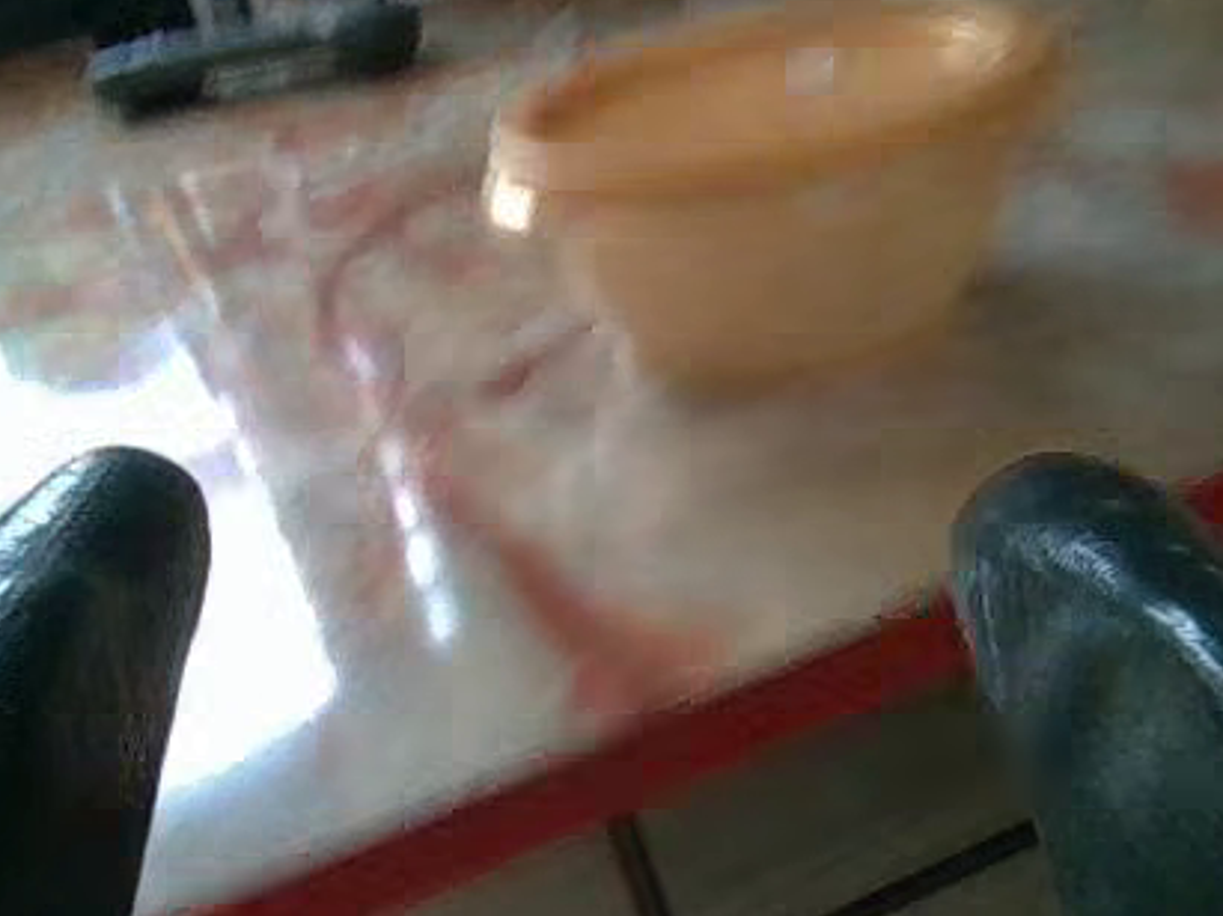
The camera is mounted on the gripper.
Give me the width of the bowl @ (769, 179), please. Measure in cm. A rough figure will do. 11 centimeters
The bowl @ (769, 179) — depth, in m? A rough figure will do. 0.24 meters
